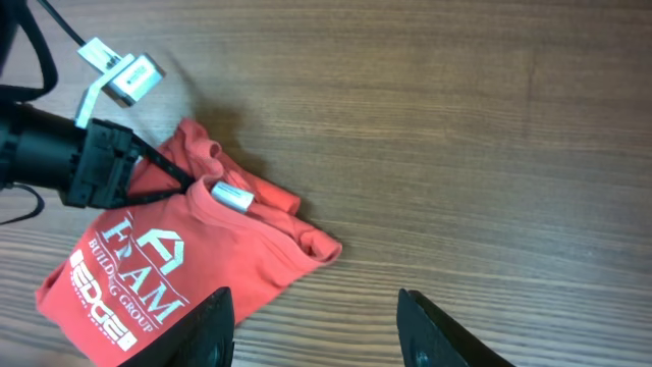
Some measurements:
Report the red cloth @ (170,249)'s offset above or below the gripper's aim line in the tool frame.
Down: 10.7 cm.

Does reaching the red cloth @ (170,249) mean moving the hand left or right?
left

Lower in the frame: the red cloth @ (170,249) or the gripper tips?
The gripper tips.

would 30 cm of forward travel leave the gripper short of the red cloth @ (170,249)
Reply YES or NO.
NO.

